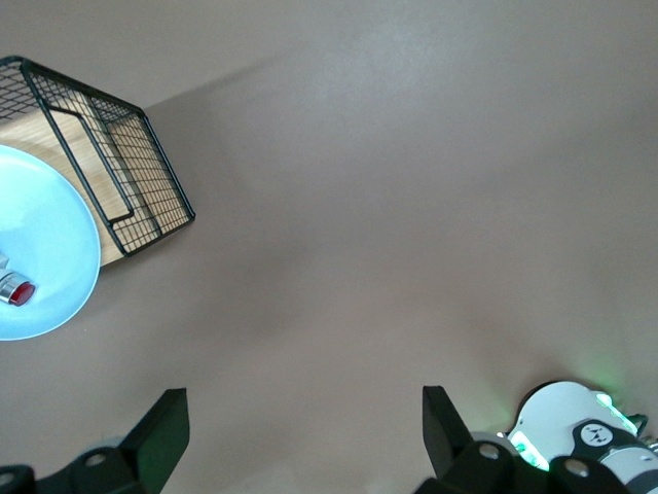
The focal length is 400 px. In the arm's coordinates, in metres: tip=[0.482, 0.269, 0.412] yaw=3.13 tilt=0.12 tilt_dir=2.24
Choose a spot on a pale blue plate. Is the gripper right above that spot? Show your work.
Pale blue plate: pixel (48, 234)
Going straight down, the gripper lands at: (299, 231)
Offset right in the image ≈ -0.240 m
Offset up in the image ≈ 0.032 m
Image right, in the arm's axes = (cos(yaw), sin(yaw)) = (cos(3.13), sin(3.13)) = (-1.000, 0.012)
Image up, in the arm's axes = (-sin(yaw), cos(yaw)) = (-0.012, -1.000)
Move = offset right * image right + offset up * image up = -0.240 * (-1.000, 0.012) + 0.032 * (-0.012, -1.000) = (0.240, -0.035) m
Goal = tip + move = (0.482, 0.269) + (0.240, -0.035) = (0.722, 0.234) m
Length of the move = sqrt(0.240^2 + (-0.035)^2) = 0.243 m
Lined up (within 0.02 m)? 0.243 >= 0.02, so no
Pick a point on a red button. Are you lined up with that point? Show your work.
Red button: pixel (24, 292)
Going straight down, the gripper lands at: (299, 231)
Offset right in the image ≈ -0.271 m
Offset up in the image ≈ -0.024 m
Image right, in the arm's axes = (cos(yaw), sin(yaw)) = (cos(3.13), sin(3.13)) = (-1.000, 0.012)
Image up, in the arm's axes = (-sin(yaw), cos(yaw)) = (-0.012, -1.000)
Move = offset right * image right + offset up * image up = -0.271 * (-1.000, 0.012) + (-0.024) * (-0.012, -1.000) = (0.271, 0.021) m
Goal = tip + move = (0.482, 0.269) + (0.271, 0.021) = (0.753, 0.290) m
Length of the move = sqrt(0.271^2 + 0.021^2) = 0.272 m
Lined up (within 0.02 m)? 0.272 >= 0.02, so no
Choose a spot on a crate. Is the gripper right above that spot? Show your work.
Crate: pixel (99, 139)
Going straight down, the gripper lands at: (299, 231)
Offset right in the image ≈ -0.184 m
Offset up in the image ≈ 0.120 m
Image right, in the arm's axes = (cos(yaw), sin(yaw)) = (cos(3.13), sin(3.13)) = (-1.000, 0.012)
Image up, in the arm's axes = (-sin(yaw), cos(yaw)) = (-0.012, -1.000)
Move = offset right * image right + offset up * image up = -0.184 * (-1.000, 0.012) + 0.120 * (-0.012, -1.000) = (0.183, -0.122) m
Goal = tip + move = (0.482, 0.269) + (0.183, -0.122) = (0.665, 0.147) m
Length of the move = sqrt(0.183^2 + (-0.122)^2) = 0.220 m
Lined up (within 0.02 m)? 0.220 >= 0.02, so no
